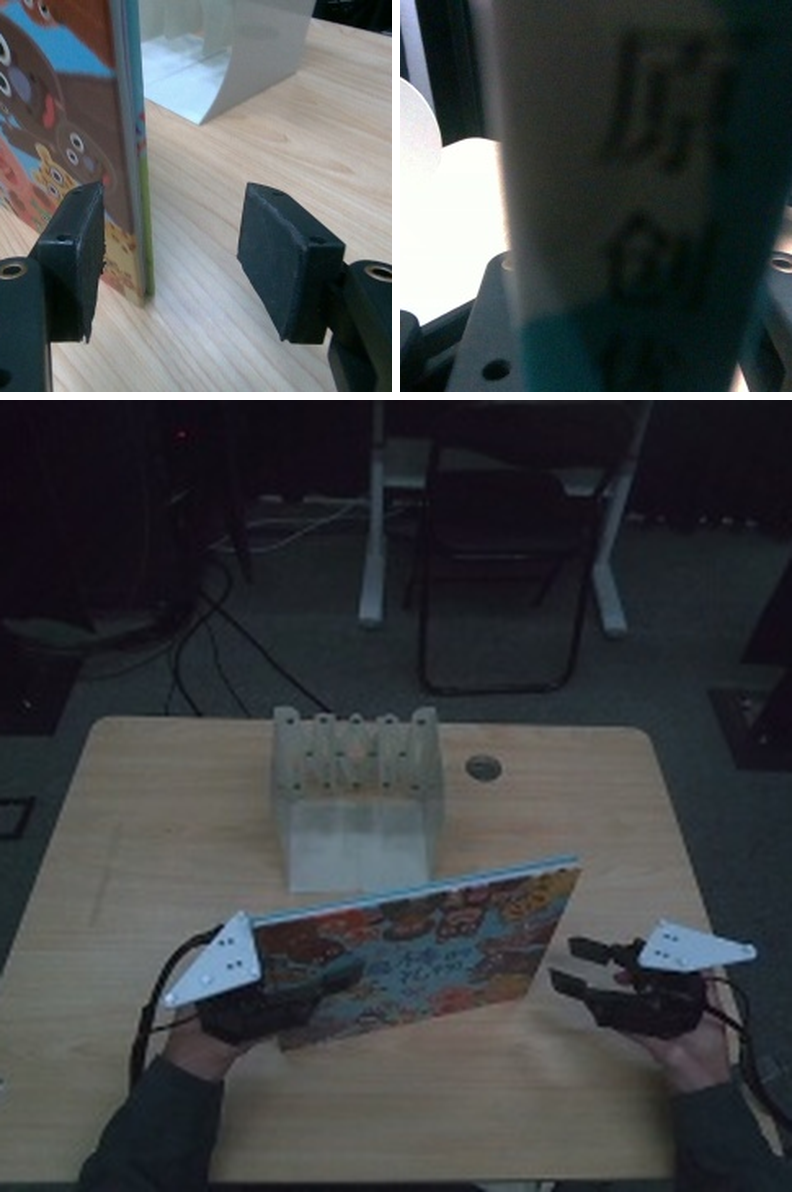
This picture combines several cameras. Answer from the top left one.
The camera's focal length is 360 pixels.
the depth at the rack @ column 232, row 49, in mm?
About 270 millimetres
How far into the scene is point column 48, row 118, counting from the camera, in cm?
About 11.4 centimetres
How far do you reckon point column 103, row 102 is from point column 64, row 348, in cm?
About 12.2 centimetres
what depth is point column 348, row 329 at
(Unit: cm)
About 7.2 centimetres
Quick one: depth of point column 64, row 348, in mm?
About 155 millimetres
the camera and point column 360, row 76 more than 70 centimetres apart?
No
